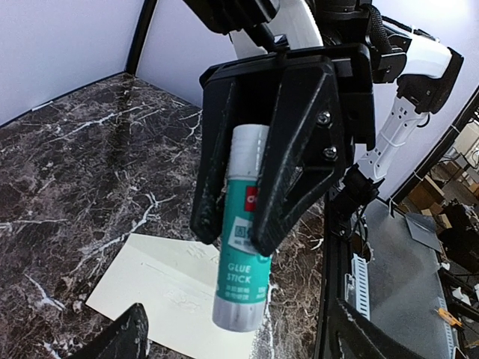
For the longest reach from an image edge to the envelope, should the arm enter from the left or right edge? right
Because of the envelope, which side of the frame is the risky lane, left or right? left
